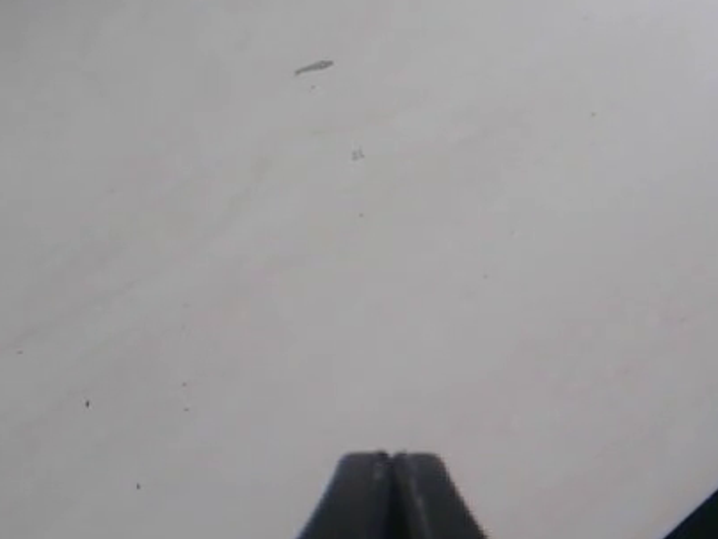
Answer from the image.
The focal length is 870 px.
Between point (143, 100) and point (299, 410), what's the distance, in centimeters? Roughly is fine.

They're about 11 centimeters apart.

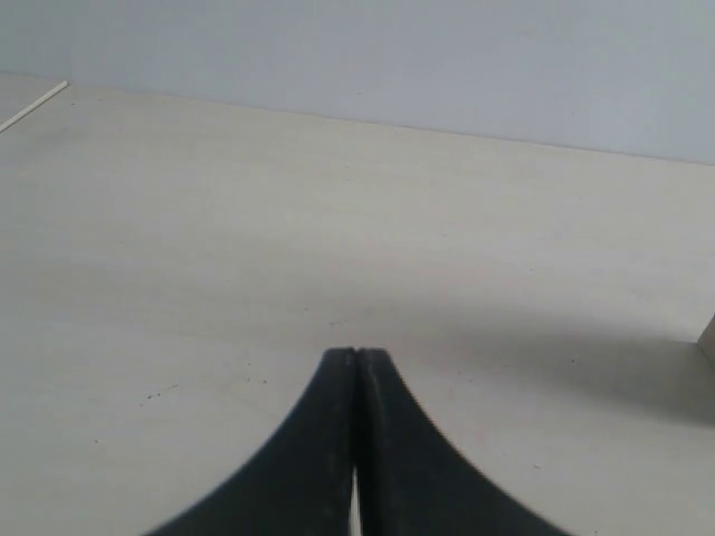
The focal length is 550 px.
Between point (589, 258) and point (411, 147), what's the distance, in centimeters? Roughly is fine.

They're about 23 centimeters apart.

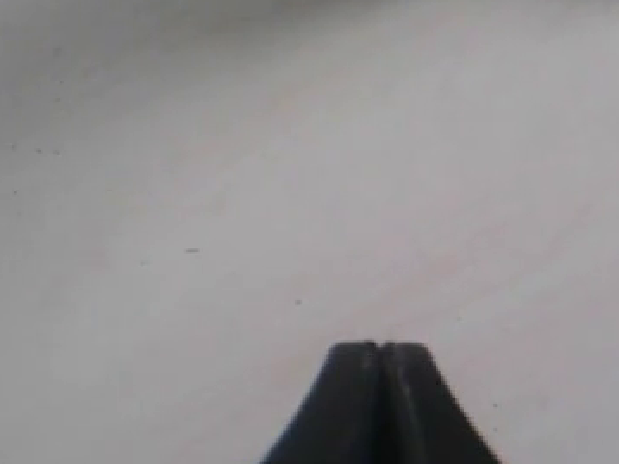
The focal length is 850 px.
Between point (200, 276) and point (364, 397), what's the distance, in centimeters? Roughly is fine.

They're about 20 centimeters apart.

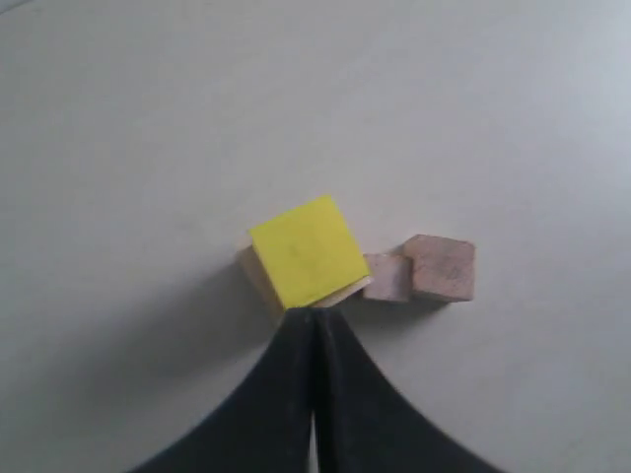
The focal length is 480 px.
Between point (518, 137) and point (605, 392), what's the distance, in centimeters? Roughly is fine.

They're about 24 centimeters apart.

